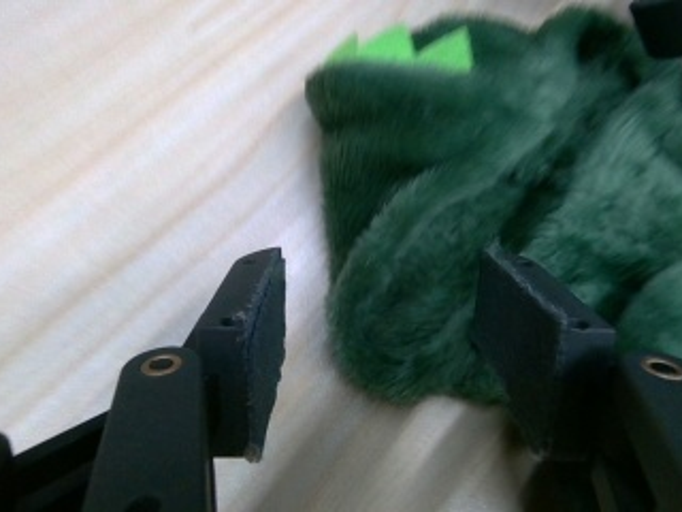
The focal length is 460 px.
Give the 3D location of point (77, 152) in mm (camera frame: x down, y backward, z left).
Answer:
(-33, -148, 85)

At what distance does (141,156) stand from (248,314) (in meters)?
0.10

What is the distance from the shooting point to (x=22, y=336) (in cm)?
12.2

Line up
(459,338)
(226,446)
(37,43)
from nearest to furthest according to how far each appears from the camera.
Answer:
1. (226,446)
2. (459,338)
3. (37,43)

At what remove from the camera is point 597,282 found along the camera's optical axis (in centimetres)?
9.7

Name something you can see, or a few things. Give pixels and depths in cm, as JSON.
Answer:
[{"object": "spikes", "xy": [401, 43], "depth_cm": 13.3}, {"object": "green plush", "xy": [401, 321], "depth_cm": 11.8}]

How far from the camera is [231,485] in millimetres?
110

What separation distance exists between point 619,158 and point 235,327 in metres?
0.10

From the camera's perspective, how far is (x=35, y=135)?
0.15 meters

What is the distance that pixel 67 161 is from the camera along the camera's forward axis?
14.7 cm

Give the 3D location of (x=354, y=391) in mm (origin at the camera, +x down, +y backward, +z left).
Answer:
(35, -121, -4)

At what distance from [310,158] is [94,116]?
74 millimetres

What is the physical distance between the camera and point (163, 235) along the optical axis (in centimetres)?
13.7

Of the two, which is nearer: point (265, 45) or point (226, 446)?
point (226, 446)

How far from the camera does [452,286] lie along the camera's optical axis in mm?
105

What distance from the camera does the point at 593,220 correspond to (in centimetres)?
11.1

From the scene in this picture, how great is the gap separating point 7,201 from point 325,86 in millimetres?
102

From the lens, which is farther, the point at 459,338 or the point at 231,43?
the point at 231,43
